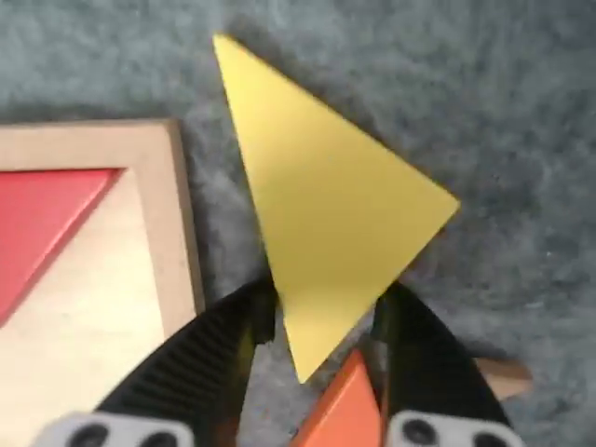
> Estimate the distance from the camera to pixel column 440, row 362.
90 millimetres, roughly.
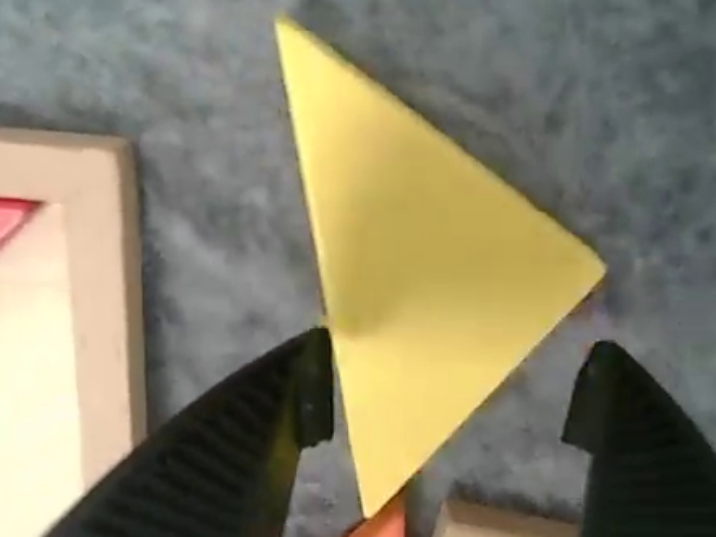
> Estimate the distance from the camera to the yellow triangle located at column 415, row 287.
125 millimetres, roughly.
